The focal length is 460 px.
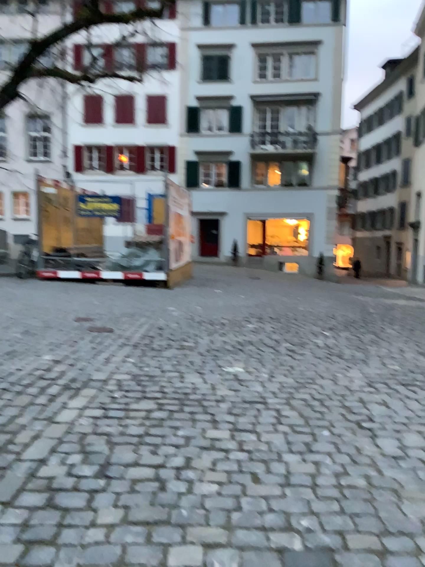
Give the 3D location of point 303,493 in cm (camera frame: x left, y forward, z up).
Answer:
(-44, 225, -105)

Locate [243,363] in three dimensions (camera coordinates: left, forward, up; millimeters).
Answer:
(-309, 4508, -833)

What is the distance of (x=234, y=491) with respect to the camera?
2.24 m

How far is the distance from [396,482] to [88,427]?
181 cm

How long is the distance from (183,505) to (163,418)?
3.32 ft

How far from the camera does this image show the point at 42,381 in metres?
3.72

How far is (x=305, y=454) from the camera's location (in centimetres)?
268

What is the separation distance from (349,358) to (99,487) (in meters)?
3.17

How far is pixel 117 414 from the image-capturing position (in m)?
3.15

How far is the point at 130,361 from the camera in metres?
4.38

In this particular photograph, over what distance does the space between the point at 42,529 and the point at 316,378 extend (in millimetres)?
2725

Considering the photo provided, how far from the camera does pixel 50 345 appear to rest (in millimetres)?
4672

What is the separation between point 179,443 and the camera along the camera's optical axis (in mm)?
2756

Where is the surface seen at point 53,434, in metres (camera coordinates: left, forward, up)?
(0.96, 2.83, -0.95)

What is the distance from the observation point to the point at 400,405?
140 inches

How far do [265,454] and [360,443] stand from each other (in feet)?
2.09

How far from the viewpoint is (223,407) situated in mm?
3344
